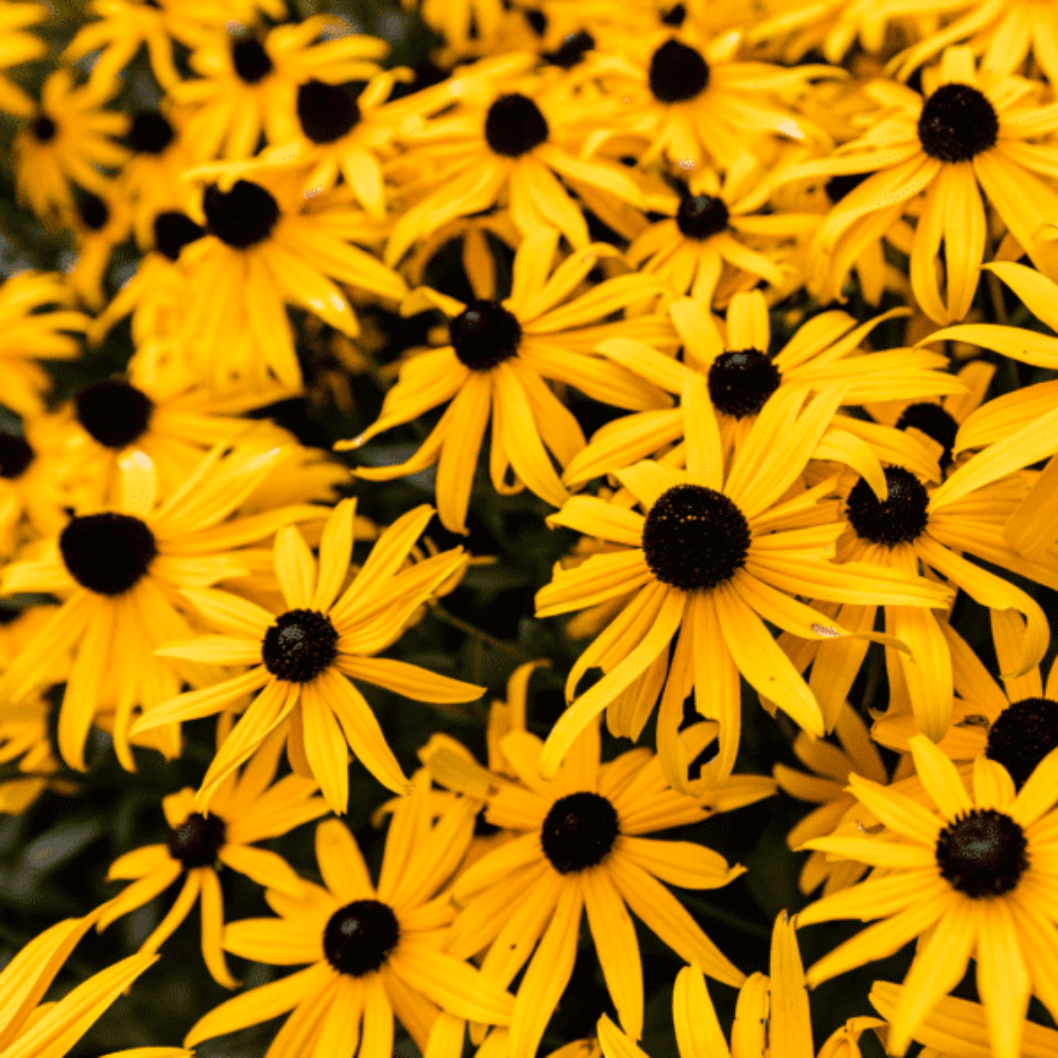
Question: Looking at the yellow flower near (318, 655), how wide is it?
Answer: The true width of the yellow flower near (318, 655) is 6.7 centimeters.

Question: For the flower disc floret near (695, 538), is its width over 0.74 centimeters? (Y/N)
Answer: Y.

Question: How long do you think the black-eyed susan flower near (713, 581) is?
Answer: The longest side of the black-eyed susan flower near (713, 581) is approximately 8.0 centimeters.

Question: how far apart the yellow flower near (318, 655) and the flower disc floret near (695, 538)
Answer: As the crow flies, the yellow flower near (318, 655) to the flower disc floret near (695, 538) is 7.4 centimeters.

